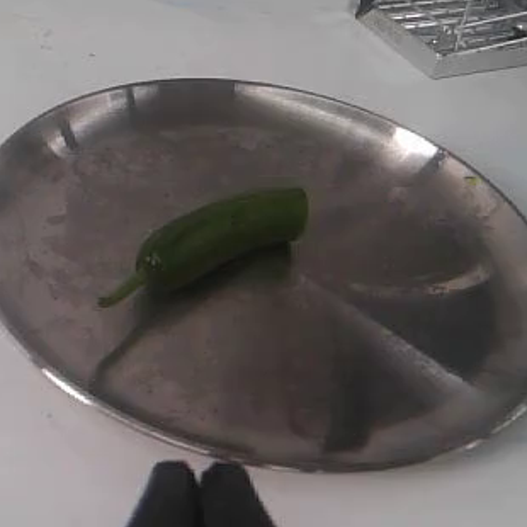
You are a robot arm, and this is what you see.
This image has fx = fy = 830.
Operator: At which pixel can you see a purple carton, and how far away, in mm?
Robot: This image doesn't seem to have a purple carton in it.
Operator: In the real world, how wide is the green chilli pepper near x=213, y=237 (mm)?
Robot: Measured across, the green chilli pepper near x=213, y=237 comes to 27 millimeters.
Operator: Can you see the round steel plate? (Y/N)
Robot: Y.
